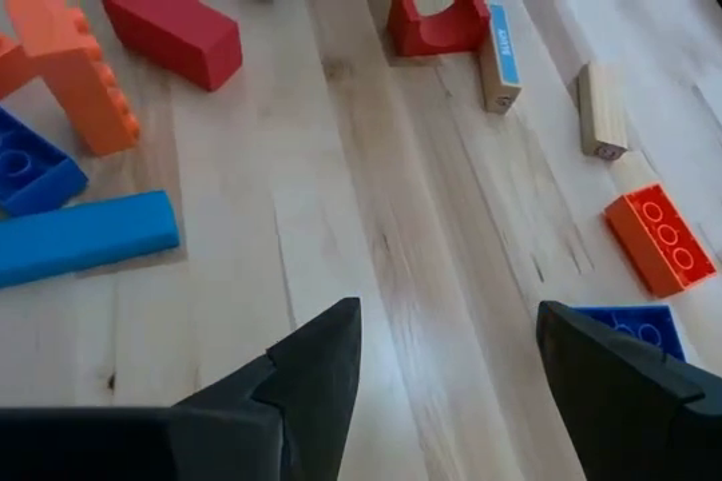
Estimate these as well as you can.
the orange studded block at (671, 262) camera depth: 25.0 cm
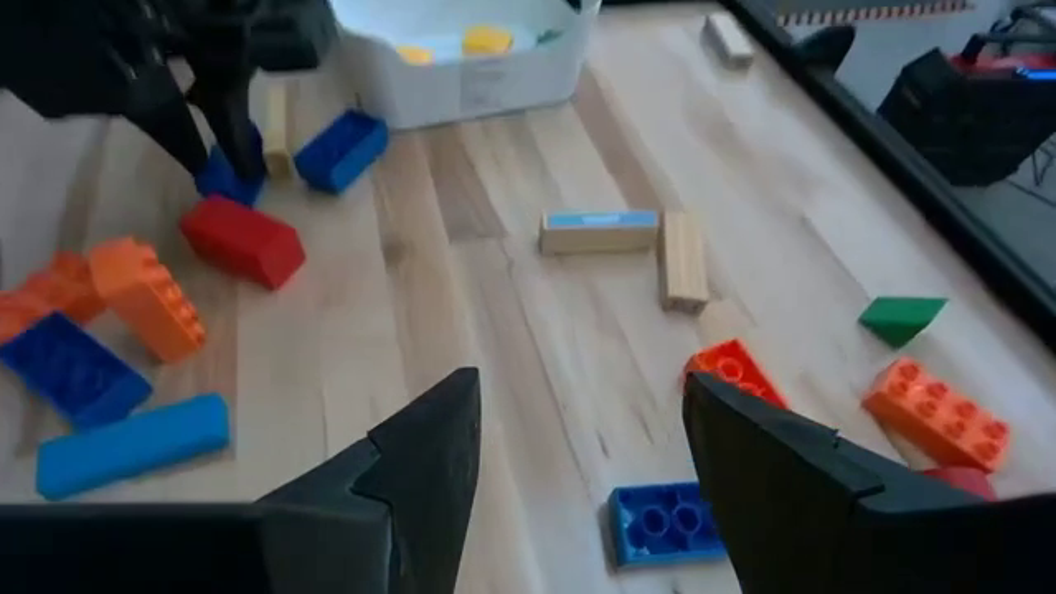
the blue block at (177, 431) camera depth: 25.3 cm
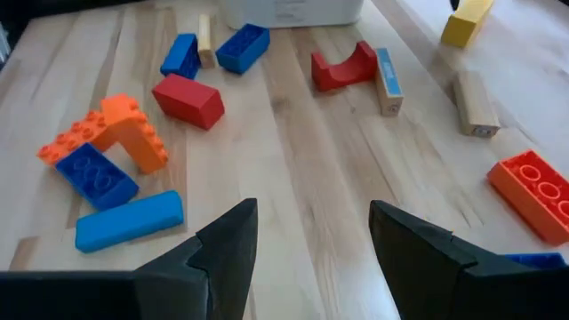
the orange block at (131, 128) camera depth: 21.5 cm
